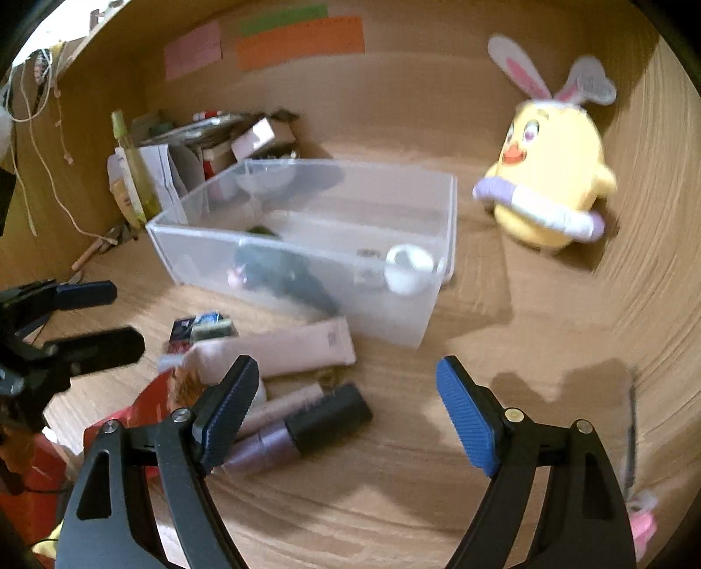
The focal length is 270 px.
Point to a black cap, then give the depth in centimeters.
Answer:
(302, 429), 12.8 centimeters

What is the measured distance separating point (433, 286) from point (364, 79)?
332mm

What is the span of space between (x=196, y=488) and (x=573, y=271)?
1.188 feet

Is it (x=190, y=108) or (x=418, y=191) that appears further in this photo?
(x=190, y=108)

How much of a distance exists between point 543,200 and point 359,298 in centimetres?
19.3

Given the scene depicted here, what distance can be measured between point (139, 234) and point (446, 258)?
1.548ft

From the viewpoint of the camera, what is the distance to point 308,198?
12.32 inches

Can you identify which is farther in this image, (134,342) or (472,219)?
(472,219)

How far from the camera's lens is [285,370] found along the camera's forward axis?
17.0cm

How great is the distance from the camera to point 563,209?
0.178 metres

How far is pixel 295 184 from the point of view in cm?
30.3

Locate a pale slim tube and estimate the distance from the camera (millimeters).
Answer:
(285,405), 147 millimeters

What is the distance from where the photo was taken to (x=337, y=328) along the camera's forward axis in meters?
0.177

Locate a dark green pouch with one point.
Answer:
(281, 272)

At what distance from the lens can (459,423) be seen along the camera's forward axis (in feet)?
0.273

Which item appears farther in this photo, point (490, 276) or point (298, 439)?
point (490, 276)

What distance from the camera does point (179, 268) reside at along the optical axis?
23.4cm

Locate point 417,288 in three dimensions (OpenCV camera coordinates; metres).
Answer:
(0.040, -0.001, 0.144)

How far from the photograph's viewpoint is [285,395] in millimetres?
154

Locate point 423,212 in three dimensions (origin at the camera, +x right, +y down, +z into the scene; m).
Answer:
(0.084, -0.084, 0.274)

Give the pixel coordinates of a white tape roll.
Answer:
[408, 267]

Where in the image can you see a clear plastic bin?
(394, 310)
